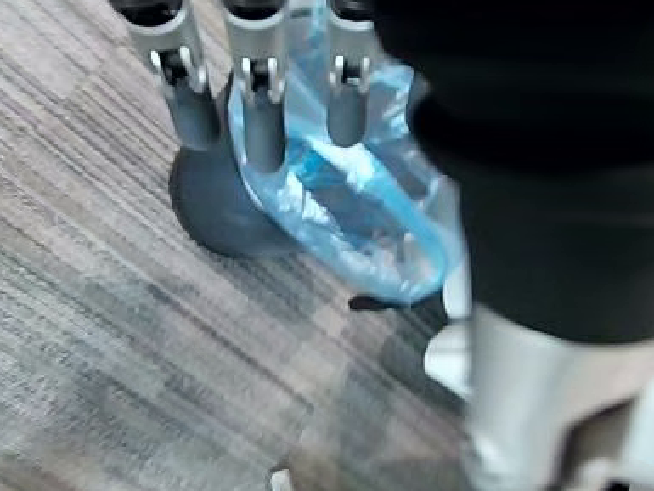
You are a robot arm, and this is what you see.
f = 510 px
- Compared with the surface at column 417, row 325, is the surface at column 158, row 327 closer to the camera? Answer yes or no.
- yes
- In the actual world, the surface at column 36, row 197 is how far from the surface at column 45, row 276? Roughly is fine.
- 3 inches
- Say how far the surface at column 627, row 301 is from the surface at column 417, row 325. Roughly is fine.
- 29 inches
